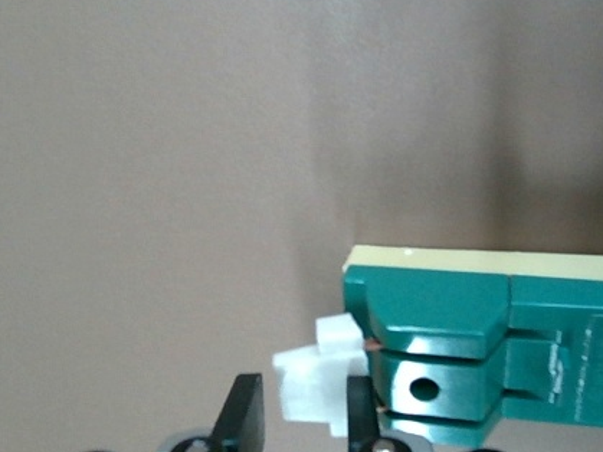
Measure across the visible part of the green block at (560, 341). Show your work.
Physical span: about 4.2 cm
Edges: (555, 420), (564, 280)
Span in the image = sqrt((564 - 555)^2 + (420 - 280)^2) = 140 px
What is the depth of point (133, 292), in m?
0.23
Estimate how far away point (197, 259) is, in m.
0.21
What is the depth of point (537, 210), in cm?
17.5
